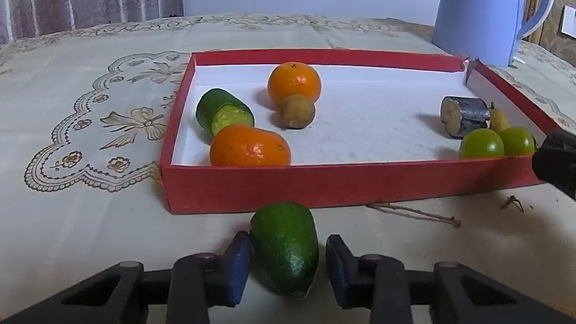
Prompt: Not the length, the width: how wide is the small brown fruit at <296, 108>?
Response: roughly 0.027 metres

Prompt: The orange at <239, 144>, length end to end?
Response: roughly 0.043 metres

Prompt: please estimate depth for the blue electric kettle at <482, 1>
Response: roughly 0.450 metres

Prompt: how far between the red tray at <384, 83> and the orange at <239, 144>
Response: roughly 0.226 metres

Prompt: Quick check: how far is the small brown fruit at <296, 108> from the blue electric kettle at <482, 1>?
Response: roughly 0.416 metres

Prompt: The orange at <239, 144> or the red tray at <384, 83>, which one's closer?
Response: the orange

